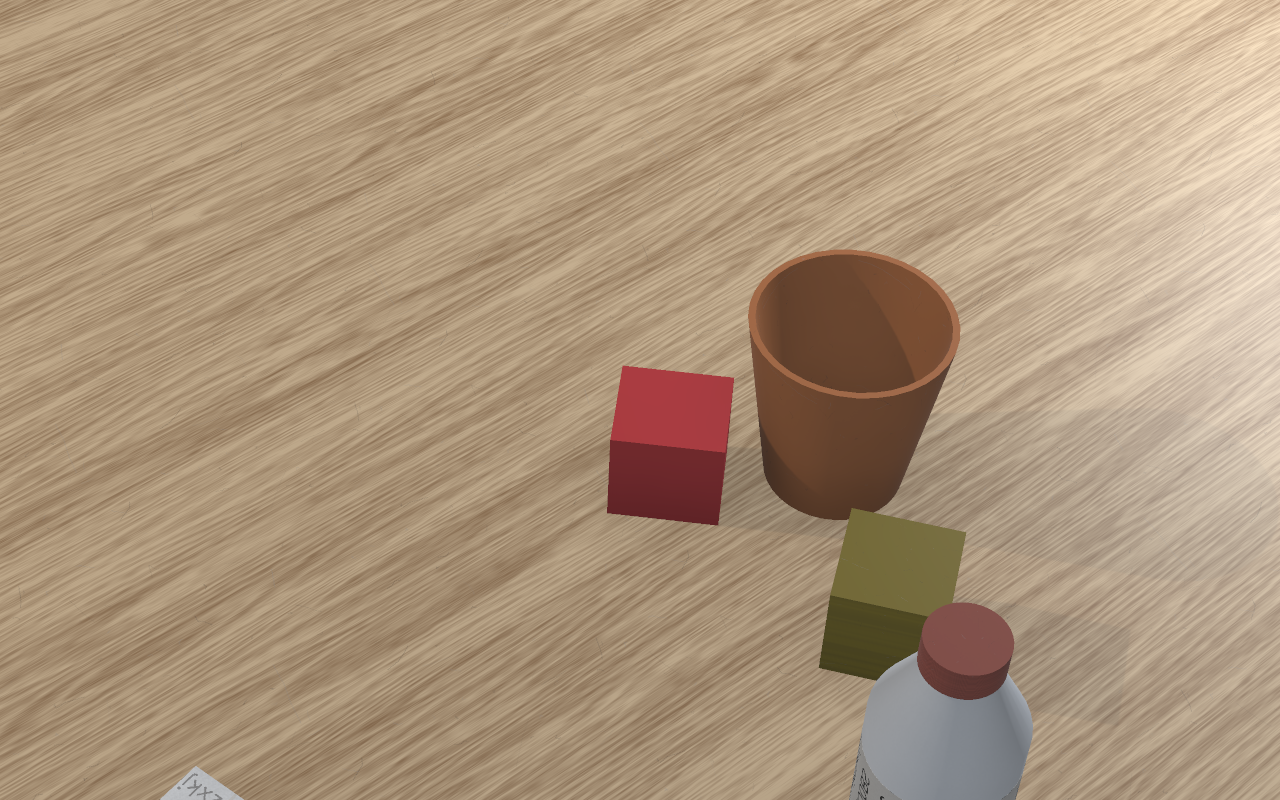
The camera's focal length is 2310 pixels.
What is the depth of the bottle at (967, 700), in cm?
76.5
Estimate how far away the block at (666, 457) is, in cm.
96.8
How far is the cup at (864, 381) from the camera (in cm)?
94.3
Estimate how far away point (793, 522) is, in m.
0.974
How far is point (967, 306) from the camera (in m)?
1.069
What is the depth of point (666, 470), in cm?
94.9
